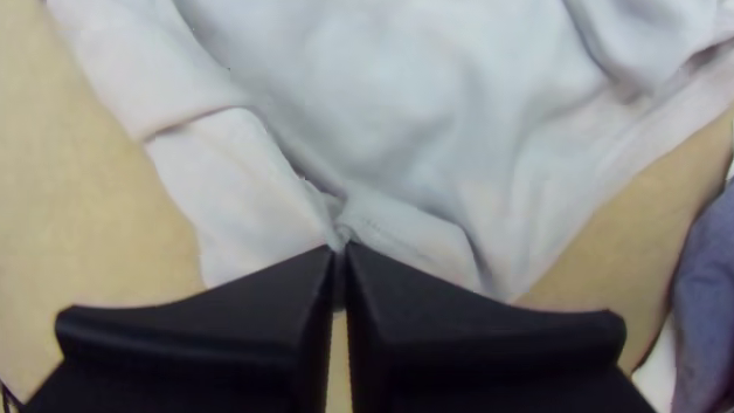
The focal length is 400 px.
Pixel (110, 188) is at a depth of 15 centimeters.
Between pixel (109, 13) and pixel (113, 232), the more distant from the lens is pixel (113, 232).
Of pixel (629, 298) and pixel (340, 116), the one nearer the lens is pixel (340, 116).
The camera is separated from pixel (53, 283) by 16 centimeters.
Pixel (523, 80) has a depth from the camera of 14 centimeters.
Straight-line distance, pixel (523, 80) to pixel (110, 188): 18 centimeters.
